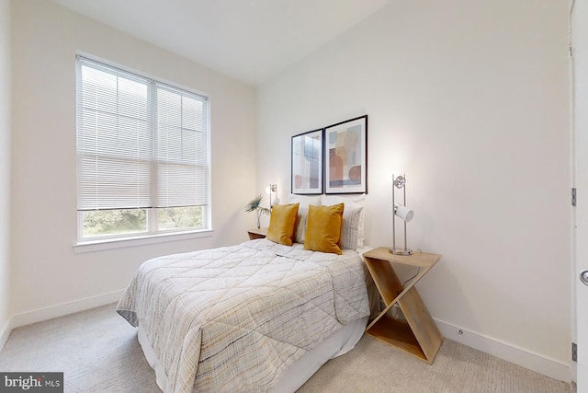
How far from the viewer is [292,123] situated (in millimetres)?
3340

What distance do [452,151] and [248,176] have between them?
294 centimetres

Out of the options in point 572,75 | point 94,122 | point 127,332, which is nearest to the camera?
point 572,75

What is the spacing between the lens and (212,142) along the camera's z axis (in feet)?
11.5

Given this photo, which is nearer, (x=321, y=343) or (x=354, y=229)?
(x=321, y=343)

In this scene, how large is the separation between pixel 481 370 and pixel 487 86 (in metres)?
2.03

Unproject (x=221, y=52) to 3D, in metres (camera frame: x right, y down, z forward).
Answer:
(-0.96, -1.92, 3.05)

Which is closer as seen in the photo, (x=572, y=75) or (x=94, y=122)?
(x=572, y=75)

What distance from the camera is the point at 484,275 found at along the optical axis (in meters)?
1.77

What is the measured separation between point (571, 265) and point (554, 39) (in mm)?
1453

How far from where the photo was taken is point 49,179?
226cm

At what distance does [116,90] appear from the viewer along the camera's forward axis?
2.72m

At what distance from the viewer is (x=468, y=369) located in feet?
5.11

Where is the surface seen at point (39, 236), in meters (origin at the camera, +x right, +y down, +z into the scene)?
(-2.47, 0.39, 2.22)

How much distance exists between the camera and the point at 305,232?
2.42 metres

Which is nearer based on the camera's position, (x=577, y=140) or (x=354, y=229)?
(x=577, y=140)

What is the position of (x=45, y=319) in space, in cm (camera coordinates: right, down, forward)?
(-239, 118, 220)

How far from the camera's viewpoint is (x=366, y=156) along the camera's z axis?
248 cm

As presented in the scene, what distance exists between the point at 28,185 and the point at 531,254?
421 cm

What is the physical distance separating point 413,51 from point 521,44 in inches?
30.4

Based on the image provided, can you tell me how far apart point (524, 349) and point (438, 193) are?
120cm

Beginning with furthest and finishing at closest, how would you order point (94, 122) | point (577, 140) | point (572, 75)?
point (94, 122) > point (572, 75) > point (577, 140)

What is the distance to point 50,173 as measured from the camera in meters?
2.27
